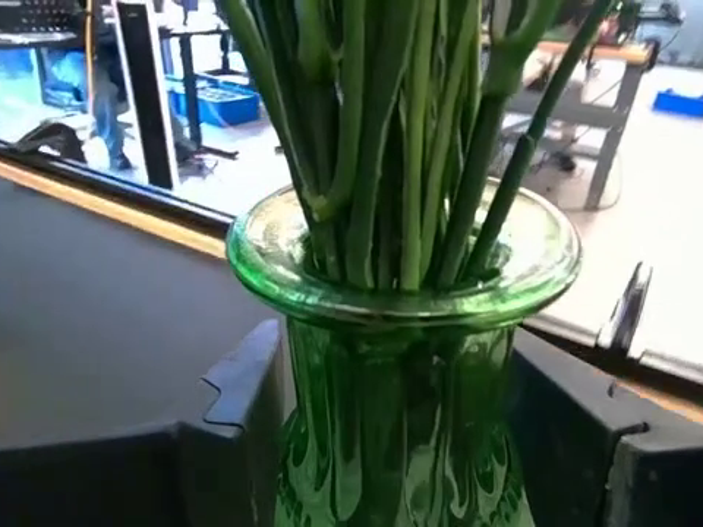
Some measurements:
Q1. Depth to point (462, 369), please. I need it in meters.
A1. Point (462, 369) sits about 0.077m away.

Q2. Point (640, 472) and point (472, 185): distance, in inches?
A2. That's roughly 1.8in.

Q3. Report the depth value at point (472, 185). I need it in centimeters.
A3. Around 7.5cm.

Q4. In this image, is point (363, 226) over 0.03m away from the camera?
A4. Yes

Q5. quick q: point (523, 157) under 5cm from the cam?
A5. No

